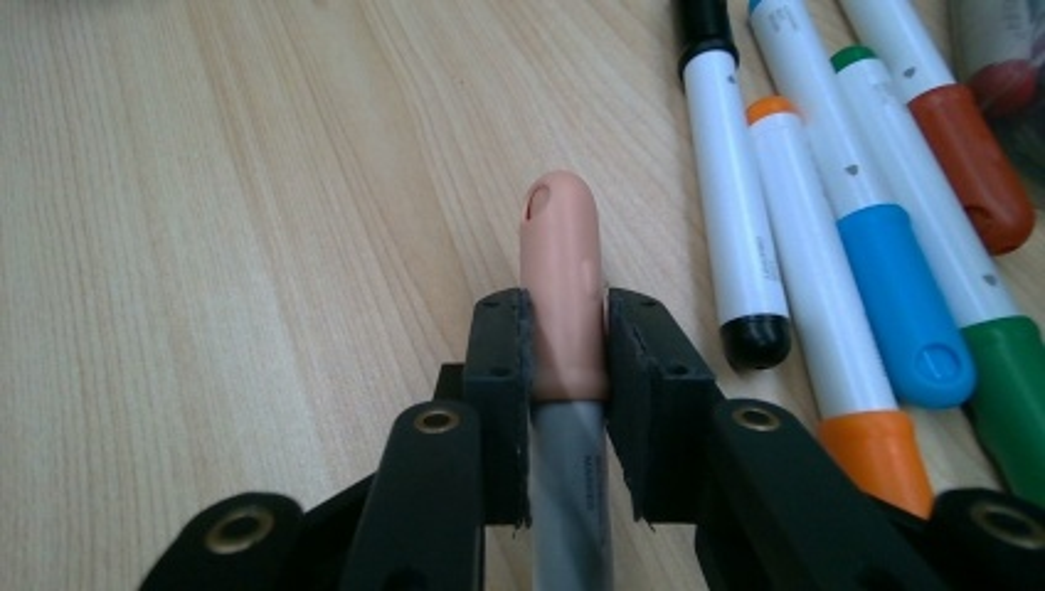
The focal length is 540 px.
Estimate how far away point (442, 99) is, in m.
0.163
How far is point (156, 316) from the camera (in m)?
0.133
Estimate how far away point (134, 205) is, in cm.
14.6
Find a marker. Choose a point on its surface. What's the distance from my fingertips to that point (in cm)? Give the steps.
Where the fingertips would meet: pixel (564, 326), depth: about 11.2 cm
Marker: pixel (745, 274), depth: about 12.3 cm
Forward = object depth - fingertip depth = 12.3 - 11.2 = 1.1 cm
Right of the fingertips: about 4.3 cm
Down from the fingertips: about -1.1 cm
Total distance = sqrt(forward^2 + right^2 + down^2) = sqrt(1.1^2 + 4.3^2 + (-1.1)^2) = 4.6 cm
